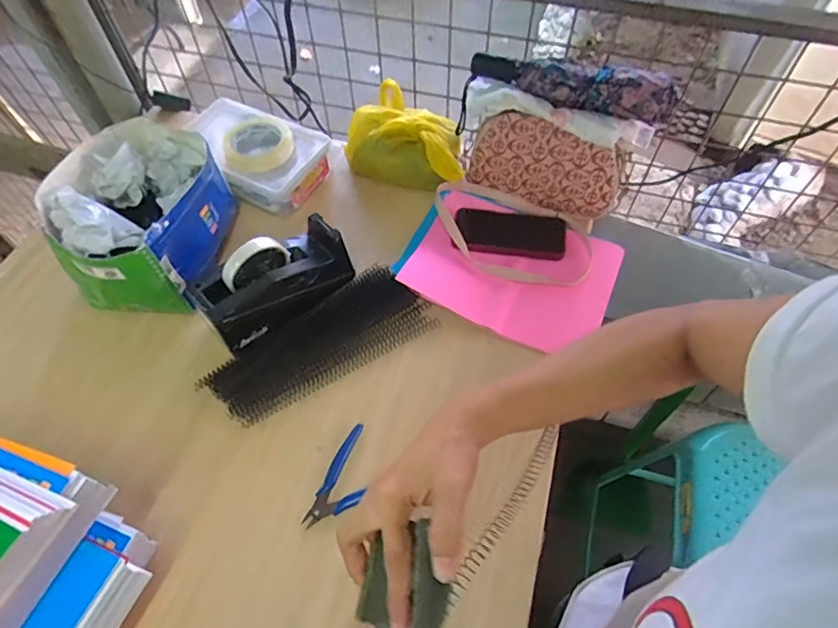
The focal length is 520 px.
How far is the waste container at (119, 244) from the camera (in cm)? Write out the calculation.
Edge pixels: (35, 205), (238, 205)
Real size: about 27.8 cm
Size in the image = 238 - 35 = 203 px
Distance from the camera = focal length * real size / size in the image = 520 * 27.8 / 203 = 71.2 cm
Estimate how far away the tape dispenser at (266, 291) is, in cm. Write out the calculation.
Edge pixels: (208, 321), (343, 239)
Real size: about 20.4 cm
Size in the image = sqrt((343 - 208)^2 + (321 - 239)^2) = 158 px
Distance from the camera = focal length * real size / size in the image = 520 * 20.4 / 158 = 67.1 cm
